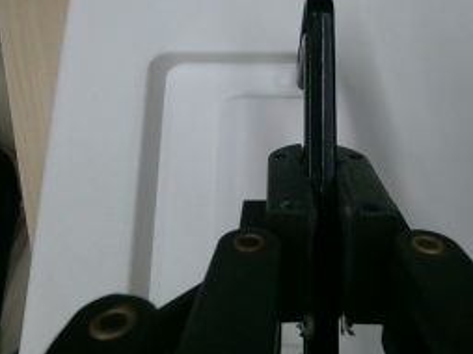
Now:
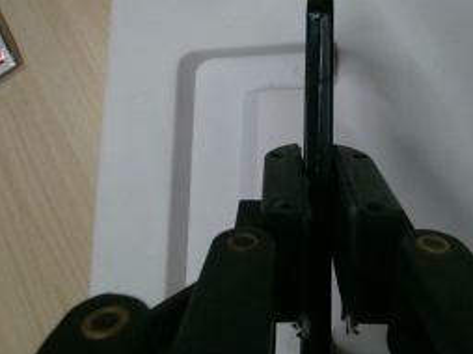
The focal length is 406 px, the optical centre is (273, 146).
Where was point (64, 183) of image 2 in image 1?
hidden
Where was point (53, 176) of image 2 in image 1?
hidden
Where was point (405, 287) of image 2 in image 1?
on the gripper
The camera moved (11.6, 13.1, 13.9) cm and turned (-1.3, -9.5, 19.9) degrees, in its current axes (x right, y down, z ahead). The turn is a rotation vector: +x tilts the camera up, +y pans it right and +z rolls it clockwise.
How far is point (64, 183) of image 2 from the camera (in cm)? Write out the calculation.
In image 1: hidden, so can't triangulate
Depth ≈ 19.1 cm
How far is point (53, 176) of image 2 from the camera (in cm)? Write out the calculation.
In image 1: hidden, so can't triangulate
Depth ≈ 19.3 cm
